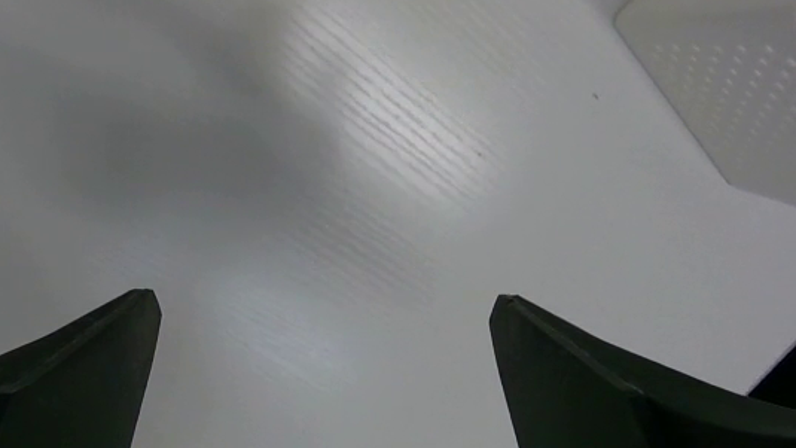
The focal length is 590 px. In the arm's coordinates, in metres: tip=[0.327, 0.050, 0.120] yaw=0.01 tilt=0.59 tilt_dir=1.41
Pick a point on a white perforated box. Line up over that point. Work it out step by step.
White perforated box: at (711, 29)
Where the gripper would land: (290, 194)
Error right in the picture ≈ 0.157 m
Error up in the picture ≈ 0.072 m
Picture right, in the arm's axes = (cos(yaw), sin(yaw)) = (cos(0.01), sin(0.01)) = (1.000, 0.010)
Picture up, in the arm's axes = (-sin(yaw), cos(yaw)) = (-0.010, 1.000)
Move = error right × picture right + error up × picture up = 0.157 × (1.000, 0.010) + 0.072 × (-0.010, 1.000) = (0.156, 0.074) m
Goal = tip + move = (0.327, 0.050) + (0.156, 0.074) = (0.483, 0.124) m
Distance to move = √(0.156² + 0.074²) = 0.173 m
Lined up before moving (within 0.02 m)? 0.173 ≥ 0.02, so no
